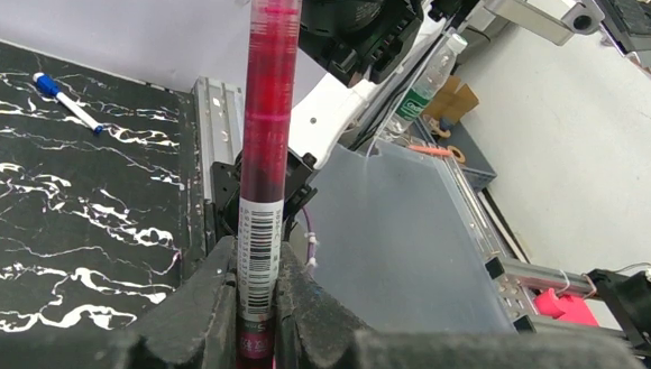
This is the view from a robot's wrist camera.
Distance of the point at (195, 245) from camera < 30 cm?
No
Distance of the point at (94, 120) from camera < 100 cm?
Yes
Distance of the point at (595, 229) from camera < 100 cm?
No
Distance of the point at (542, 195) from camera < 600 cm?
Yes
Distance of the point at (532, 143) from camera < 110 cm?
No
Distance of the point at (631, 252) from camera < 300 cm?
Yes
